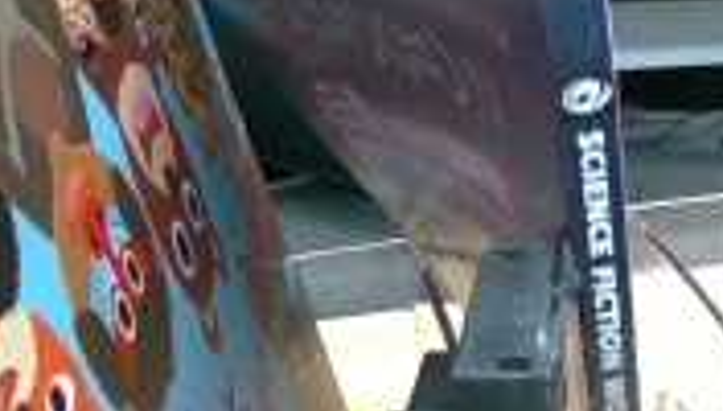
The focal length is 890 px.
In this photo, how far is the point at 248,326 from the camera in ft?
0.703

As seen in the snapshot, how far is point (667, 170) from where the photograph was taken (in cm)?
193.0

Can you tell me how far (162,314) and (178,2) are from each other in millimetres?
108

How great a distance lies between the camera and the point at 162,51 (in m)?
0.207

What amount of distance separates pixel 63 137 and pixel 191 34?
0.112 metres

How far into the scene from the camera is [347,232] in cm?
185.3

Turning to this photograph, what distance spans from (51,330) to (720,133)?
2173 millimetres

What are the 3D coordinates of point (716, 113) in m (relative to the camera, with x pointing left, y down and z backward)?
(-0.907, -0.242, -2.167)

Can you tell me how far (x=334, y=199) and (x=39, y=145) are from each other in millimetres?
1859

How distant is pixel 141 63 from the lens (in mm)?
186

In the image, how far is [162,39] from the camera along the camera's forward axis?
0.689ft

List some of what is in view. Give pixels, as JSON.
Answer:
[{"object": "science fiction magazine", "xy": [589, 297]}]

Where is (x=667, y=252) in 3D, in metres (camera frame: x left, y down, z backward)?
(-0.103, 0.016, -0.288)

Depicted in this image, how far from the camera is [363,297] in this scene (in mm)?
320

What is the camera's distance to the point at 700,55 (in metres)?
1.870
